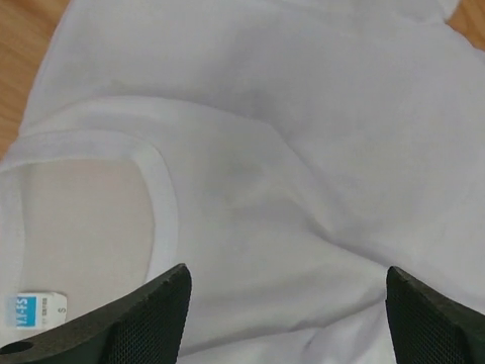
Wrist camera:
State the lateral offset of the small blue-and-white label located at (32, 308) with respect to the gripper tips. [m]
I'd say 0.152 meters left.
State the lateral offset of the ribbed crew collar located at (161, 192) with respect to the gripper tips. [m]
I'd say 0.074 meters left.
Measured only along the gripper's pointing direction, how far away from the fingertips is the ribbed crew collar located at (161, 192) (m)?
About 0.084 meters along the axis.
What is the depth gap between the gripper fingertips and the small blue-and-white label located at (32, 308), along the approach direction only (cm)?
3.1 centimeters ahead.
